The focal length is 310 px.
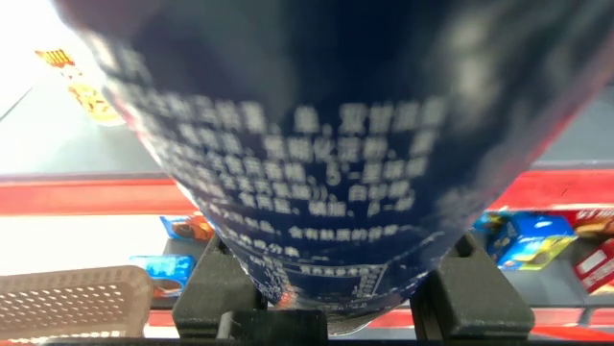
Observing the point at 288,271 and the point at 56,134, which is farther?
the point at 56,134

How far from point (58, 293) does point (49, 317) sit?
4.4 centimetres

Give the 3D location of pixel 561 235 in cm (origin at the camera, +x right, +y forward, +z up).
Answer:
(46.2, 55.8, -10.7)

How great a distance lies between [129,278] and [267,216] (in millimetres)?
317

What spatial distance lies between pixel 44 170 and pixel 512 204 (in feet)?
1.57

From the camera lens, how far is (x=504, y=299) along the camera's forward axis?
7.1 cm

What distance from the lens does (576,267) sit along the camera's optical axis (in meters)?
0.64

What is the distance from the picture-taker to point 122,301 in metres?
0.31

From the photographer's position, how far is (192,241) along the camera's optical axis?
0.72m

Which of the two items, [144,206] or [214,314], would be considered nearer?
[214,314]

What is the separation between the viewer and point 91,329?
331 mm

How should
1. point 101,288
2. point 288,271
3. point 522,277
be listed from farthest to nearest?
1. point 522,277
2. point 101,288
3. point 288,271

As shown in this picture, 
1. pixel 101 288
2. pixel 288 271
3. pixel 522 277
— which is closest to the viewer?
pixel 288 271

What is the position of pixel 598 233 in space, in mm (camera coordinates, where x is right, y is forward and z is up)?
(622, 657, -121)

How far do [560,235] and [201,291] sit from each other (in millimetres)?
689

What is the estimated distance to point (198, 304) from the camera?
0.07 meters

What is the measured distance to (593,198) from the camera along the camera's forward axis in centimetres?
30.5

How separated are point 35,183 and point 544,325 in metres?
0.88

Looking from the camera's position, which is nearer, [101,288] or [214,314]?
[214,314]

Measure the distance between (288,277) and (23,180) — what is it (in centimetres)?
38.6

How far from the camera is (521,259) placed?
612 millimetres

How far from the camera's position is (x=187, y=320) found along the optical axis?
0.228 ft

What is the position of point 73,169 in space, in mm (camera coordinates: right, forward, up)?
(-240, 322, 7)
